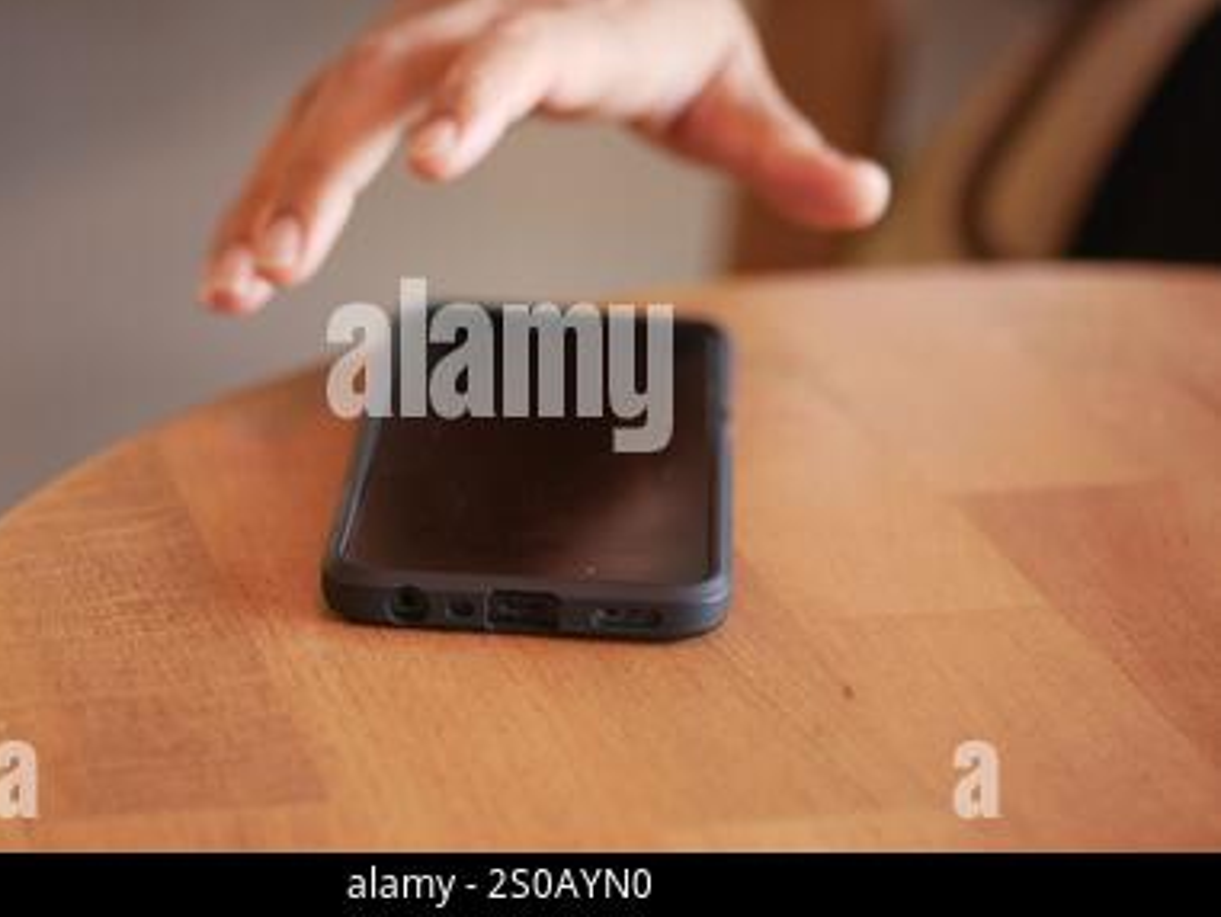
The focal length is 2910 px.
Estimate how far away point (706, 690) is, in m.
0.559
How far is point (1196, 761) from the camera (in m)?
0.548
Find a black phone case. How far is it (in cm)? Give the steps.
Position in the image: (546, 591)
Endpoints: (331, 607), (729, 521)
Apparent size = sqrt((729 - 331)^2 + (607 - 521)^2) = 407 px
True size: about 8.0 cm
Distance = focal length * true size / apparent size = 2910 * 8.0 / 407 = 57.2 cm
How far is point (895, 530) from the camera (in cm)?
61.3
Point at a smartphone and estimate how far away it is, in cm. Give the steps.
Position in the image: (543, 495)
Endpoints: (331, 540), (729, 453)
Apparent size = sqrt((729 - 331)^2 + (540 - 453)^2) = 407 px
True size: about 8.3 cm
Distance = focal length * true size / apparent size = 2910 * 8.3 / 407 = 59.3 cm
